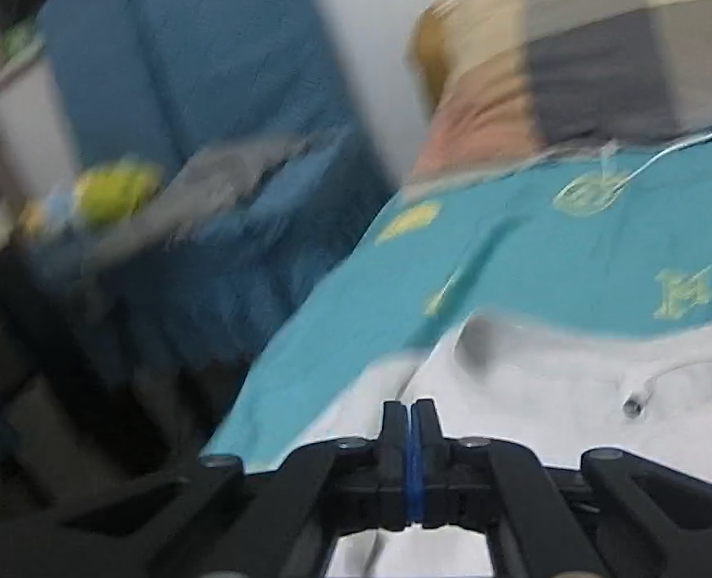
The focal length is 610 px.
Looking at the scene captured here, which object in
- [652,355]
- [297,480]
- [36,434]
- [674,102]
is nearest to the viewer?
[297,480]

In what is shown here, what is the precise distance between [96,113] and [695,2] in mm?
1184

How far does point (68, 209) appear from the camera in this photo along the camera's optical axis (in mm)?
1095

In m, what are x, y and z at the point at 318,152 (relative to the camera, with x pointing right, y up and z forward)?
(-0.063, 0.228, 0.995)

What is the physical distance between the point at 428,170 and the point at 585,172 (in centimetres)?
21.9

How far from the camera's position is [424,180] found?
2.384 feet

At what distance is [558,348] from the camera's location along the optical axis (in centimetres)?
35.8

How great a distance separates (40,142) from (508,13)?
131.2 centimetres

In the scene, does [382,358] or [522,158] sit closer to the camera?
[382,358]

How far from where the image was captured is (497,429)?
324 millimetres

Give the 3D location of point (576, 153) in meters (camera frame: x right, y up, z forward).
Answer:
(0.243, 0.151, 0.628)

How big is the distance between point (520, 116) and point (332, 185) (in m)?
0.346

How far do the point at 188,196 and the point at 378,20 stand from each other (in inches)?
18.77

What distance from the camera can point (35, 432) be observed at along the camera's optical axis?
1.219 metres

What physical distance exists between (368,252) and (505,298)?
0.636 ft

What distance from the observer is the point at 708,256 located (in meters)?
0.387

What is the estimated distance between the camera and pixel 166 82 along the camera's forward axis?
116.6cm

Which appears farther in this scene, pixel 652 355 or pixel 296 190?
pixel 296 190

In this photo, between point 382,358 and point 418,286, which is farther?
point 418,286

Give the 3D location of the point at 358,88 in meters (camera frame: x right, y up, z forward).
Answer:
(0.001, 0.392, 1.138)

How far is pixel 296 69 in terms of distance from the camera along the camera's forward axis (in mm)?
1105

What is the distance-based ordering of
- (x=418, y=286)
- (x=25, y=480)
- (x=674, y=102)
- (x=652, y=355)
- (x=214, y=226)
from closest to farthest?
(x=652, y=355) < (x=418, y=286) < (x=674, y=102) < (x=214, y=226) < (x=25, y=480)

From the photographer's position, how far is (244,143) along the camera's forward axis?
3.759 feet
